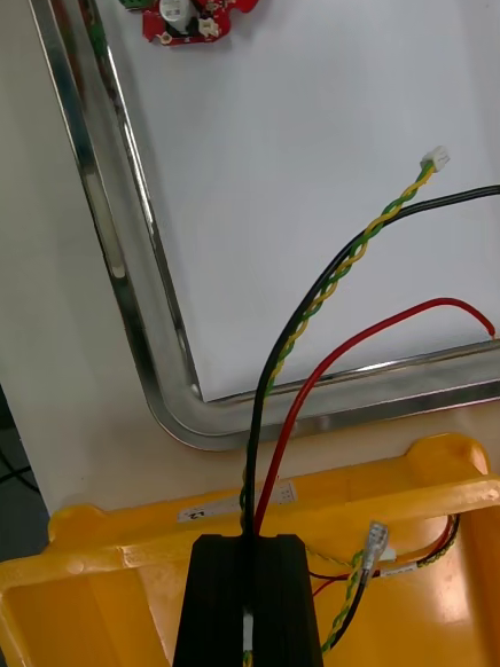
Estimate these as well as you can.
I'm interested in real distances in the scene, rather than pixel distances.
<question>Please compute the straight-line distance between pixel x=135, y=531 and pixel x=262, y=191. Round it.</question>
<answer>21 centimetres</answer>
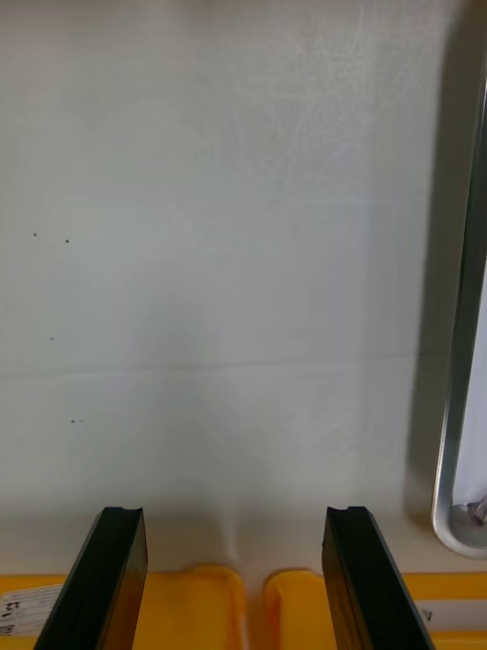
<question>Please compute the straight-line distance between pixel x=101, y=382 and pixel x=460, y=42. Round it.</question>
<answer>27 centimetres</answer>
